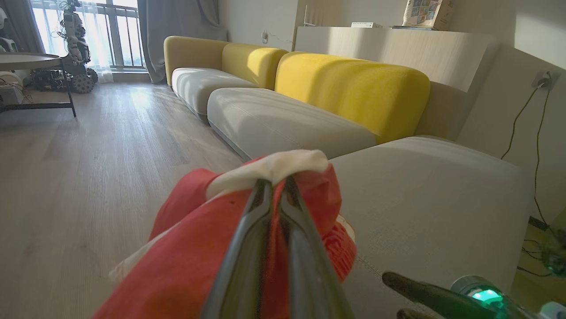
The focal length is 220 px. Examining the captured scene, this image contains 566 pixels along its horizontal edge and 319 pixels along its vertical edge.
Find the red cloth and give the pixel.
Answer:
(194,248)

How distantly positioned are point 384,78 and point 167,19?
3146 mm

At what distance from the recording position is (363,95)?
123.6 cm

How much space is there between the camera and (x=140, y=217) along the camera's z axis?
87.2 cm

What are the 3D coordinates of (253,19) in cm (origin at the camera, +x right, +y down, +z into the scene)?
(-34.6, -162.1, 261.9)

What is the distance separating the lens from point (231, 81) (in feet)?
6.14

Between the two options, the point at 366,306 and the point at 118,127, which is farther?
the point at 118,127

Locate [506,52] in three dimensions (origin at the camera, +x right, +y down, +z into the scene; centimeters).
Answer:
(118.8, -52.6, 107.6)

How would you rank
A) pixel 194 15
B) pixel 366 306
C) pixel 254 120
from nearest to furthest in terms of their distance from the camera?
1. pixel 366 306
2. pixel 254 120
3. pixel 194 15

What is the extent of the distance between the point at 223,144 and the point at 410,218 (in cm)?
130.4

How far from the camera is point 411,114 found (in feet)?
3.80

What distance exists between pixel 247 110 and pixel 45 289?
1032 millimetres

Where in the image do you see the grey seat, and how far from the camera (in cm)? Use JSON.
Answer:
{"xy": [429, 204], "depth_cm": 54.2}

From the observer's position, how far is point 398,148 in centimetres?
89.2

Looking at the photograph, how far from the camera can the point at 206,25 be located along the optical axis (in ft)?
10.50

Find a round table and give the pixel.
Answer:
(26, 62)

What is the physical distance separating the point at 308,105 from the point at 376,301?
1.17 metres

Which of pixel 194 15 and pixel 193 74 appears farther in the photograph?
pixel 194 15

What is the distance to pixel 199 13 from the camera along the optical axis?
3.12 meters

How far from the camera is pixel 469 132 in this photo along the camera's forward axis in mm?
1244
